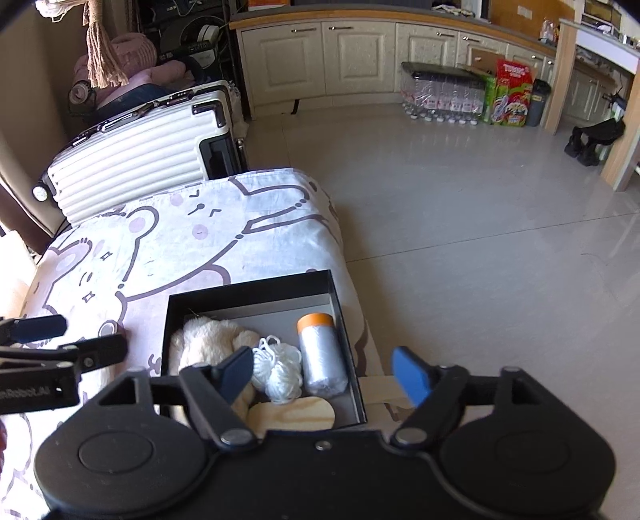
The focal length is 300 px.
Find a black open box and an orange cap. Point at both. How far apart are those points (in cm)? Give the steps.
Black open box: at (248, 294), depth ≈ 34.9 cm
Orange cap: at (315, 321), depth ≈ 33.1 cm
Offset in the image plane ≈ 8.5 cm
Depth offset = 34.9 - 33.1 = 1.8 cm
Total distance = sqrt(offset in the image plane^2 + depth offset^2) = sqrt(8.5^2 + 1.8^2) = 8.7 cm
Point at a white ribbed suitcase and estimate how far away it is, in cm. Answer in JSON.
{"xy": [135, 156], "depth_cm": 50.5}
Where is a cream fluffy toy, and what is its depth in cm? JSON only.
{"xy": [208, 340], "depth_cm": 28.8}
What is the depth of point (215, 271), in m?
0.436
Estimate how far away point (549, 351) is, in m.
0.492
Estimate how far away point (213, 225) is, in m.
0.507
